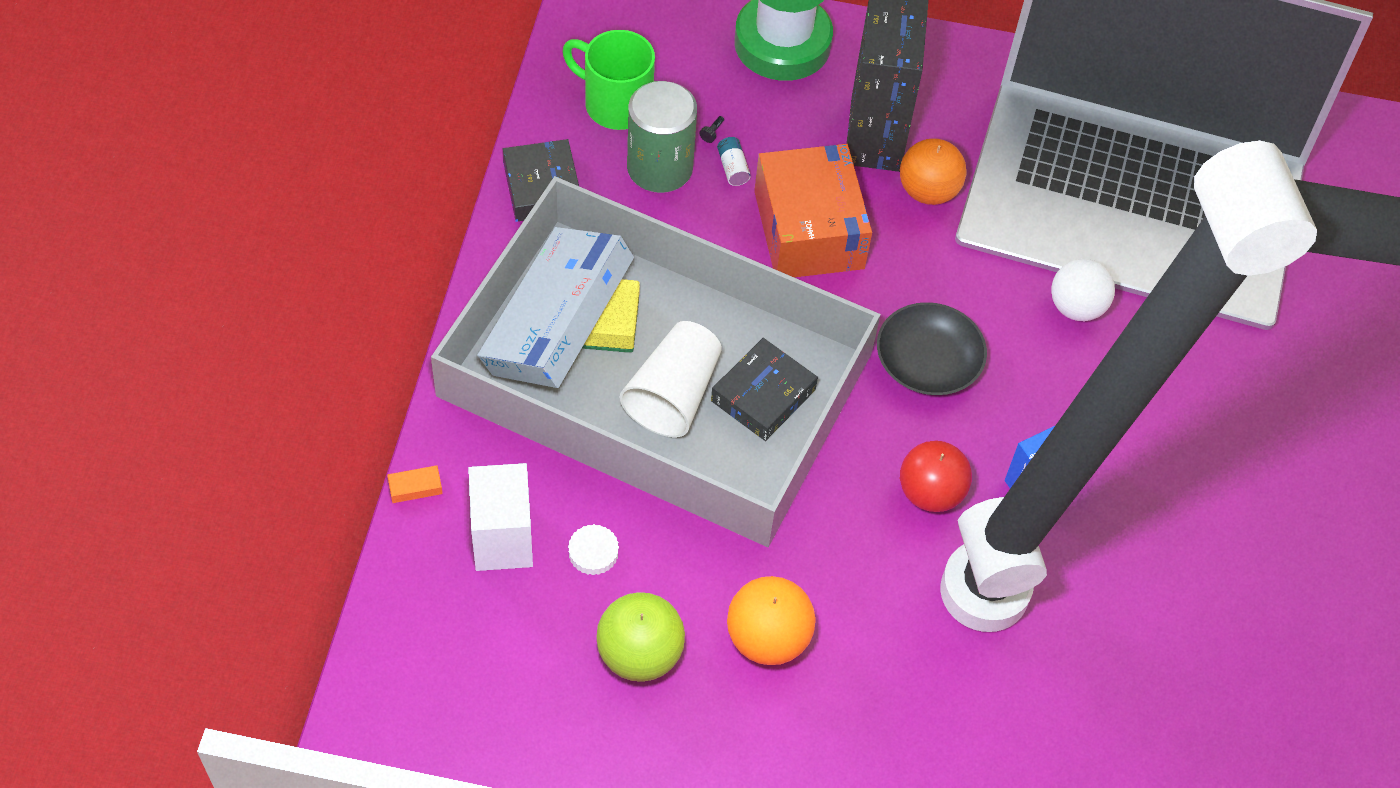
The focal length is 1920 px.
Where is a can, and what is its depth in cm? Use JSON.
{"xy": [661, 136], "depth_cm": 205.0}
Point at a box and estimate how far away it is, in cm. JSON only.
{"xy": [500, 516], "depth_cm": 181.7}
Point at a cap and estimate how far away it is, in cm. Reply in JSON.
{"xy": [593, 549], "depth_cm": 188.7}
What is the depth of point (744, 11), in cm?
224.1
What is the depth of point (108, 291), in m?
2.844
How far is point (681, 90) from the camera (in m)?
2.074
